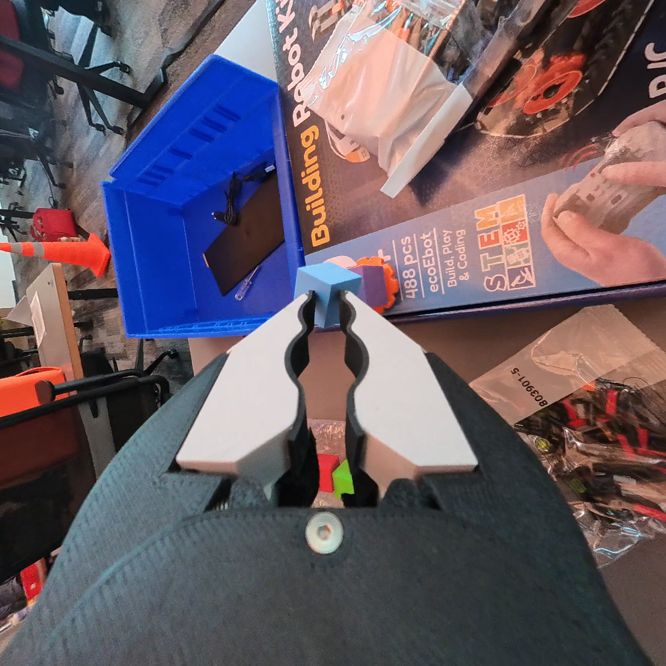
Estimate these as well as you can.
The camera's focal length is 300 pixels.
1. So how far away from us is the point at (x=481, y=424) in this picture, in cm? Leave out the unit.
7.3
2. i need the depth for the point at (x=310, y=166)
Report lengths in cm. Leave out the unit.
23.0
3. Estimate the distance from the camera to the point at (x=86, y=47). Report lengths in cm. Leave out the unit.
197.9
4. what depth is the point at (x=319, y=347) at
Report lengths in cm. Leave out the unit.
33.0
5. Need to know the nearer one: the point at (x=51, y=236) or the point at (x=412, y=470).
point at (x=412, y=470)
